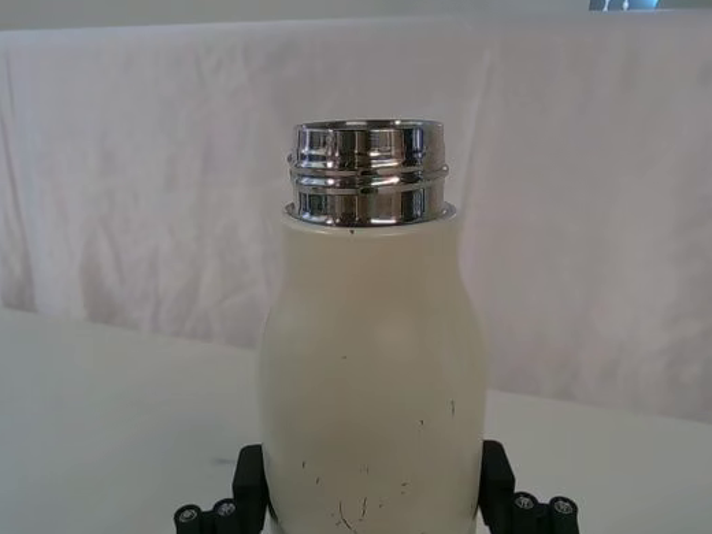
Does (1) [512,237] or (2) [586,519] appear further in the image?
(1) [512,237]

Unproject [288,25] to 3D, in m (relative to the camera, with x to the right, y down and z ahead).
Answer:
(-0.063, -0.223, 0.505)

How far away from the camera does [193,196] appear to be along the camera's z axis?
57.3 cm

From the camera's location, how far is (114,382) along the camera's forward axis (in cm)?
46.8

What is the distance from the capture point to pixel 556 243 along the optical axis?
1.538 feet

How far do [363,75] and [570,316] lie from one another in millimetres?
283

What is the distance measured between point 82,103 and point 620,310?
22.88 inches

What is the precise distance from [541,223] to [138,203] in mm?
422

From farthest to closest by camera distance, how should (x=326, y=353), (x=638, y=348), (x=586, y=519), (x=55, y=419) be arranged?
1. (x=638, y=348)
2. (x=55, y=419)
3. (x=586, y=519)
4. (x=326, y=353)

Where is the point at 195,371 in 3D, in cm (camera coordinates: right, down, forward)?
(-14.7, 9.6, 48.9)

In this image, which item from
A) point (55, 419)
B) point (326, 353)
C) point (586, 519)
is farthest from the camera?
point (55, 419)

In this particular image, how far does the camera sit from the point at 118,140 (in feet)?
1.914

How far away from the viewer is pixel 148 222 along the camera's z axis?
1.967 feet

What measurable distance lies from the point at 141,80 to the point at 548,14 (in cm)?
39.3

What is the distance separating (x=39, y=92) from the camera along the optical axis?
600 mm

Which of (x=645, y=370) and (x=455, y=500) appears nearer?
(x=455, y=500)

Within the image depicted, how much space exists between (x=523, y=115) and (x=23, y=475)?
0.458m

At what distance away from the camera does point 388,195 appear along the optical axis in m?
0.126

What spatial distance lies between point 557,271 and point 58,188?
1.821ft

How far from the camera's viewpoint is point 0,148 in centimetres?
63.6

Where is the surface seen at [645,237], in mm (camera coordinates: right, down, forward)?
(240, -24, 447)

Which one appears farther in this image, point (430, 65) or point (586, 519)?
point (430, 65)

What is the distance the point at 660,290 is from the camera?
454 mm
